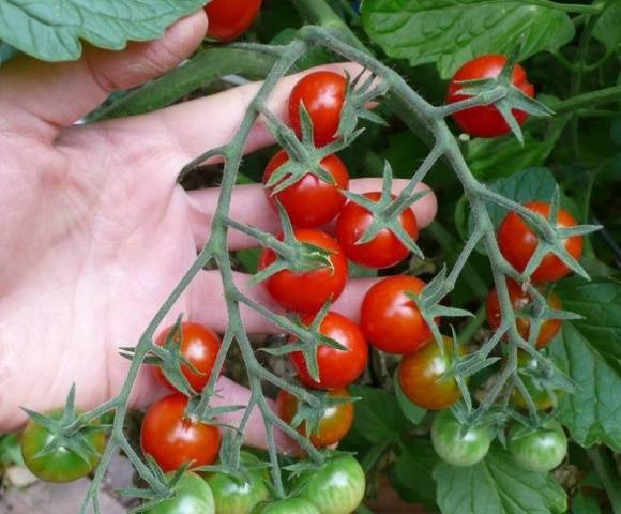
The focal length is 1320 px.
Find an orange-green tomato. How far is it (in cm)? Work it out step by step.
Pixel: (58, 456)
Endpoints: (21, 446), (99, 462)
Apparent span = sqrt((99 - 21)**2 + (462 - 446)**2) = 80 px
Actual span ~ 2.4 cm
Depth = focal length * actual span / apparent span = 1320 * 2.4 / 80 = 39.6 cm
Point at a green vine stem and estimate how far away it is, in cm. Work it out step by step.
Pixel: (235, 296)
Endpoints: (85, 510), (487, 99)
Apparent span = sqrt((487 - 85)**2 + (510 - 99)**2) = 575 px
Actual span ~ 17.0 cm
Depth = focal length * actual span / apparent span = 1320 * 17.0 / 575 = 39.0 cm
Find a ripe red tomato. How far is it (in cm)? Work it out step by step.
Pixel: (308, 281)
Endpoints: (274, 299), (343, 253)
Apparent span = sqrt((343 - 274)**2 + (299 - 253)**2) = 83 px
Actual span ~ 2.6 cm
Depth = focal length * actual span / apparent span = 1320 * 2.6 / 83 = 41.3 cm
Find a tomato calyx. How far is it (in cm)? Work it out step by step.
Pixel: (500, 96)
Endpoints: (456, 82), (553, 110)
Apparent span = sqrt((553 - 456)**2 + (110 - 82)**2) = 101 px
Actual span ~ 2.9 cm
Depth = focal length * actual span / apparent span = 1320 * 2.9 / 101 = 37.9 cm
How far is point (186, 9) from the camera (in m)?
0.390
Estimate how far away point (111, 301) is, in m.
0.456
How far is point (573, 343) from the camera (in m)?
0.470
